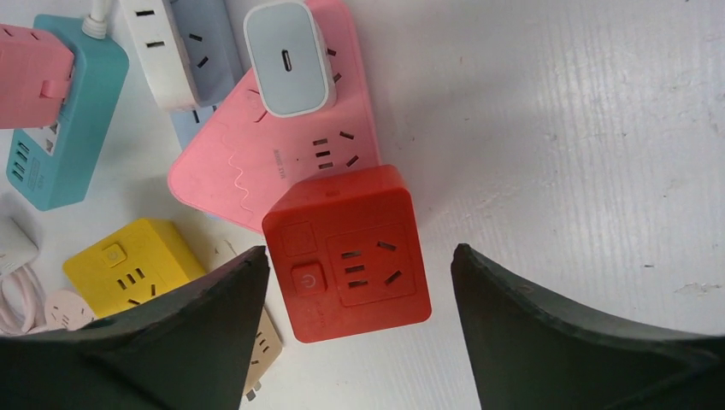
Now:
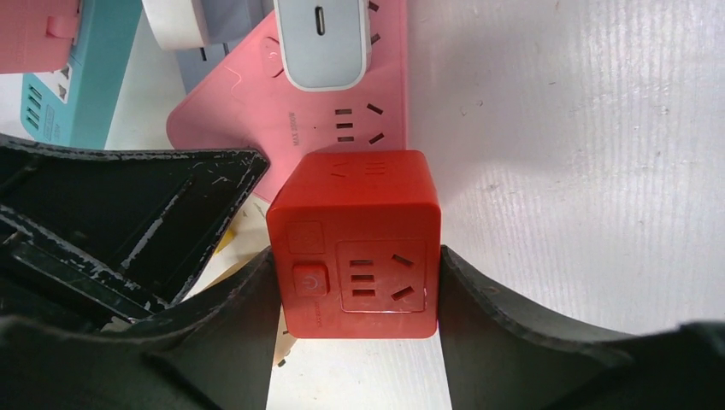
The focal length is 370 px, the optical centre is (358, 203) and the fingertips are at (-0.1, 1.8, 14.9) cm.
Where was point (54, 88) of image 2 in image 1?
[41, 142]
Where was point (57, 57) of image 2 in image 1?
[48, 114]
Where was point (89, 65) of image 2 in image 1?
[76, 121]
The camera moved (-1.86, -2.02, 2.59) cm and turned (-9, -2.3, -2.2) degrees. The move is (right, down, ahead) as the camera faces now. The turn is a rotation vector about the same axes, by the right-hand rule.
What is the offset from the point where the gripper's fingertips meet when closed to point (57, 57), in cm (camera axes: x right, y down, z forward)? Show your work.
Same point in image 1: (48, 114)
Lens distortion: small
Corrected for the turn = (48, 114) rotated by (9, 2.3, 2.2) degrees = (62, 42)
Parallax in y = 42 − 57 = -15 px
Pixels from centre = 42 − 203 = -161 px
Depth = (focal length × move down − pixels from centre × move ahead) / parallax = (370 × (-2.02) − (-161) × 2.59) / (-15) = (-747.4 − (-416.99)) / (-15) = -330.41 / (-15) = 22.0 cm
Right of the camera = (x − centre x) × depth / focal length = (57 − 358) × 22.0 / 370 = -17.9 cm
Down from the camera = (y − centre y) × depth / focal length = (57 − 203) × 22.0 / 370 = -8.7 cm
Offset = (right, down, depth) − fingertips = (-17.9, -8.7, 22.0) − (-0.1, 1.8, 14.9) = (-17.8, -10.5, 7.1) cm
Between the fingers? no
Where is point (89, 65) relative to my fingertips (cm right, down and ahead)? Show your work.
Same point in image 1: (76, 121)
Lens distortion: small
Corrected for the turn = (76, 121) rotated by (9, 2.3, 2.2) degrees = (90, 50)
Parallax in y = 50 − 65 = -15 px
Pixels from centre = 50 − 203 = -153 px
Depth = (focal length × move down − pixels from centre × move ahead) / parallax = (370 × (-2.02) − (-153) × 2.59) / (-15) = (-747.4 − (-396.27)) / (-15) = -351.13 / (-15) = 23.4 cm
Right of the camera = (x − centre x) × depth / focal length = (89 − 358) × 23.4 / 370 = -17.0 cm
Down from the camera = (y − centre y) × depth / focal length = (65 − 203) × 23.4 / 370 = -8.7 cm
Offset = (right, down, depth) − fingertips = (-17.0, -8.7, 23.4) − (-0.1, 1.8, 14.9) = (-16.9, -10.5, 8.5) cm
Between the fingers? no
